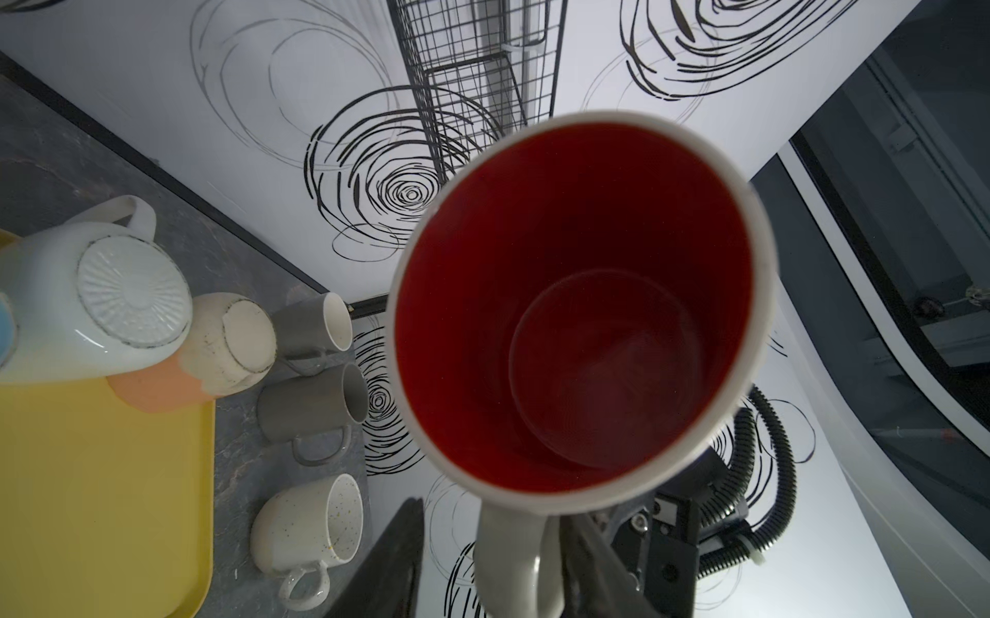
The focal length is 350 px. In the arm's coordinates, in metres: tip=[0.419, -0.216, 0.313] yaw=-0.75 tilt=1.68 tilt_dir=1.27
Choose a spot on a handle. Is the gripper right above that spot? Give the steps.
Handle: at (294, 578)
Spot straight below the gripper: left of the picture
Offset right in the picture: about 0.154 m
Offset up in the picture: about 0.280 m
Picture right, in the arm's axes = (cos(yaw), sin(yaw)) = (cos(-0.75), sin(-0.75)) = (0.732, -0.682)
Picture up, in the arm's axes = (-sin(yaw), cos(yaw)) = (0.682, 0.732)
Move = offset right * picture right + offset up * picture up = 0.154 * (0.732, -0.682) + 0.280 * (0.682, 0.732) = (0.304, 0.100) m
New position = tip + move = (0.419, -0.216) + (0.304, 0.100) = (0.723, -0.116) m
Distance to move = sqrt(0.304^2 + 0.100^2) = 0.320 m
Lined up (within 0.02 m)? 0.320 >= 0.02, so no
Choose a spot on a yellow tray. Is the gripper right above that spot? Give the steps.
Yellow tray: at (104, 468)
Spot straight below the gripper: left of the picture
Offset right in the picture: about -0.017 m (measured in the arm's xy plane; from this camera angle, the point appears right of the landing spot)
Offset up in the picture: about 0.175 m
Picture right, in the arm's axes = (cos(yaw), sin(yaw)) = (cos(-0.75), sin(-0.75)) = (0.732, -0.682)
Picture up, in the arm's axes = (-sin(yaw), cos(yaw)) = (0.682, 0.732)
Move = offset right * picture right + offset up * picture up = -0.017 * (0.732, -0.682) + 0.175 * (0.682, 0.732) = (0.107, 0.140) m
New position = tip + move = (0.419, -0.216) + (0.107, 0.140) = (0.526, -0.076) m
Distance to move = sqrt(0.107^2 + 0.140^2) = 0.176 m
Lined up (within 0.02 m)? 0.176 >= 0.02, so no
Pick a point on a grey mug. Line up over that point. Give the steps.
Grey mug: at (307, 406)
Spot straight below the gripper: left of the picture
Offset right in the picture: about -0.002 m
Offset up in the picture: about 0.345 m
Picture right, in the arm's axes = (cos(yaw), sin(yaw)) = (cos(-0.75), sin(-0.75)) = (0.732, -0.682)
Picture up, in the arm's axes = (-sin(yaw), cos(yaw)) = (0.682, 0.732)
Move = offset right * picture right + offset up * picture up = -0.002 * (0.732, -0.682) + 0.345 * (0.682, 0.732) = (0.234, 0.254) m
New position = tip + move = (0.419, -0.216) + (0.234, 0.254) = (0.653, 0.038) m
Distance to move = sqrt(0.234^2 + 0.254^2) = 0.345 m
Lined up before moving (within 0.02 m)? 0.345 >= 0.02, so no
